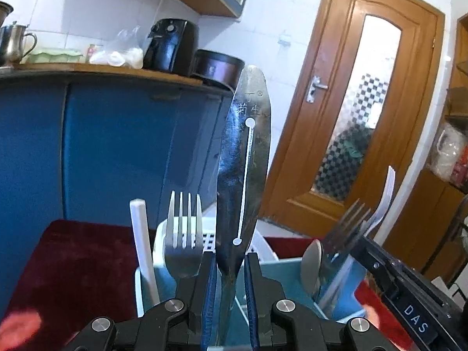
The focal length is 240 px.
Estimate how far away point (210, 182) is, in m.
1.470
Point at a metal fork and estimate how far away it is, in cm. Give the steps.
Location: (182, 254)
Endpoints: (165, 234), (202, 238)
Span in the image = √((202 − 165)² + (238 − 234)²) = 37 px
Physical span ≈ 2.2 cm
Distance from the camera = focal length × physical span ÷ span in the image = 240 × 2.2 ÷ 37 = 14.3 cm
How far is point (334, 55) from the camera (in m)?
1.201
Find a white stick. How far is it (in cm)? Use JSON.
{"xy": [136, 206], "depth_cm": 11.5}
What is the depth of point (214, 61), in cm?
118.5
